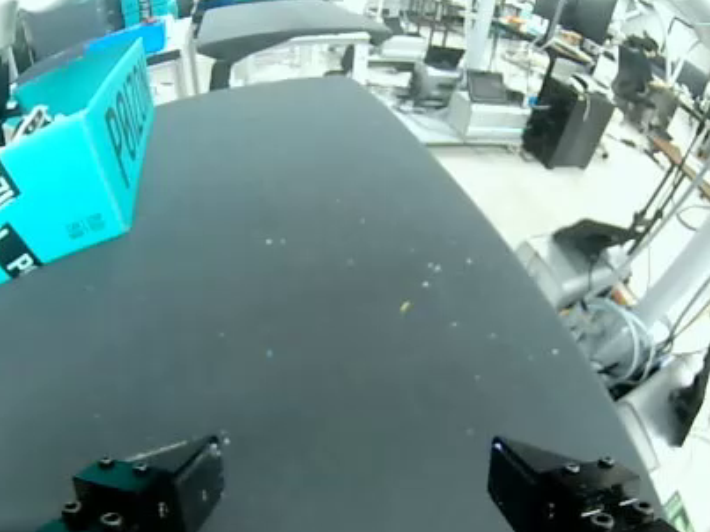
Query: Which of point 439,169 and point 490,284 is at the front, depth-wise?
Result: point 490,284
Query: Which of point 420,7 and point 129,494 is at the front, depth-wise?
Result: point 129,494
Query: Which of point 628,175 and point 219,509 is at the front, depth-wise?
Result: point 219,509
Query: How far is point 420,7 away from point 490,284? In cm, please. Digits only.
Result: 420.0
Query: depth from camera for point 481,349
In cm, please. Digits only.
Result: 29.7
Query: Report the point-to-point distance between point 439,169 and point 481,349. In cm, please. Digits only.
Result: 27.1
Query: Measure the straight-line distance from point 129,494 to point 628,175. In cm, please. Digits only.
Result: 315.8
